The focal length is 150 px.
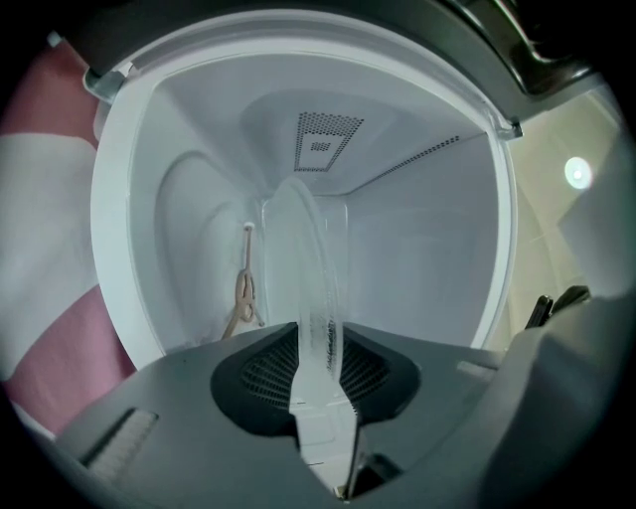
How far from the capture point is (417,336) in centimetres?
13.9

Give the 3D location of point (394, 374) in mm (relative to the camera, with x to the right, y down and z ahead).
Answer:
(29, 44, 41)

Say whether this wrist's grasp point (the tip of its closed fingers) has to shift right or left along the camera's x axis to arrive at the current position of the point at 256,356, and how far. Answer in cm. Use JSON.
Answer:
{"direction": "left", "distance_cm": 3.4}

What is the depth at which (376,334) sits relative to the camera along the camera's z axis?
0.073 metres

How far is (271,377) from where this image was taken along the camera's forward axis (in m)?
0.066

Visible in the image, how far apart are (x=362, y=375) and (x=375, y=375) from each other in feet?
0.041

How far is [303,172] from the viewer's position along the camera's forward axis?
0.187 metres

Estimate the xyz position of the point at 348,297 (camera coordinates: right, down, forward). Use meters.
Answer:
(0.079, 0.105, 0.332)

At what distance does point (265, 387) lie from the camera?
0.193 ft

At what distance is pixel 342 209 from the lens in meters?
0.288

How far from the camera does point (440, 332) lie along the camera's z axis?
0.108 meters

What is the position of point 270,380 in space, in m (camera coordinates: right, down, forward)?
(-0.023, 0.069, 0.065)

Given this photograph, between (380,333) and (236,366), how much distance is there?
7.3 cm

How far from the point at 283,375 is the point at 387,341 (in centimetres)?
6.6

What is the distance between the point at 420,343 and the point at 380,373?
25mm

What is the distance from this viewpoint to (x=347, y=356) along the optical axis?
7.7cm

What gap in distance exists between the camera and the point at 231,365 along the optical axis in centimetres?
4.9

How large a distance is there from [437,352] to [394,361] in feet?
0.071

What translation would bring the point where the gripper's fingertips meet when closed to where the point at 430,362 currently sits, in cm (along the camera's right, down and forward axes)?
(3.8, -0.9, -6.7)
